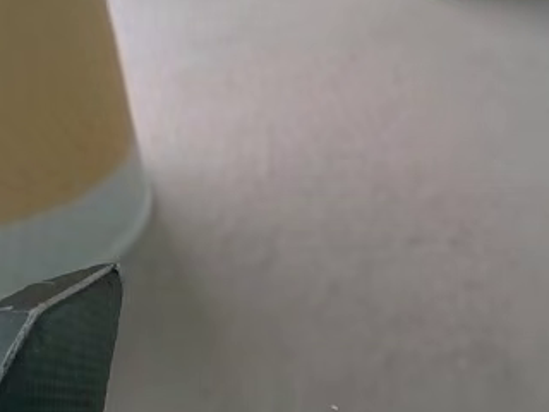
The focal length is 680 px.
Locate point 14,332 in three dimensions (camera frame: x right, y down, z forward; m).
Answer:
(-0.027, 0.013, 0.071)

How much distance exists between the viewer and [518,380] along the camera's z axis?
125mm

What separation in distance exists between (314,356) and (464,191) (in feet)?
0.22

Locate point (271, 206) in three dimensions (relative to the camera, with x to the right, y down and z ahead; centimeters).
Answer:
(0.0, 0.0, 16.0)

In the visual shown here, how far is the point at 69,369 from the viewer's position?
81mm

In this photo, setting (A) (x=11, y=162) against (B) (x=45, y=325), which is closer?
(B) (x=45, y=325)

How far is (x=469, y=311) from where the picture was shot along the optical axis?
138 millimetres

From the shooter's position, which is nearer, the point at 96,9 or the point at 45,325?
the point at 45,325

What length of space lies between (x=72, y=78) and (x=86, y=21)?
1.1cm

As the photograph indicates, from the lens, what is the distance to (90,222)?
5.61 inches

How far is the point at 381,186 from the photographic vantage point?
168 mm

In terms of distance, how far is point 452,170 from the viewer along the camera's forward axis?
175 millimetres

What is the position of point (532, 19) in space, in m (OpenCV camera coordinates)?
(0.096, -0.069, 0.250)

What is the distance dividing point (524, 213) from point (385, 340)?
56 mm

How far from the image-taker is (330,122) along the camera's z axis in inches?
7.43

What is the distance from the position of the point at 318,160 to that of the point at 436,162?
0.103 feet

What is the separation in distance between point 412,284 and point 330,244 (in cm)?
2.0

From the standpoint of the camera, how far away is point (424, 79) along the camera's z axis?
0.689ft

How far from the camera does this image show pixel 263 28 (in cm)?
23.2

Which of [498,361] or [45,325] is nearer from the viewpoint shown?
[45,325]

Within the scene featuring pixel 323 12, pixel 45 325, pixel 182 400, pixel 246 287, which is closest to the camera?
pixel 45 325

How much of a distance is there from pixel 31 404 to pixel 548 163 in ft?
0.49

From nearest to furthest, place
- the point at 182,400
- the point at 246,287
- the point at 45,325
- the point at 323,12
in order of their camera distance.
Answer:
the point at 45,325 < the point at 182,400 < the point at 246,287 < the point at 323,12
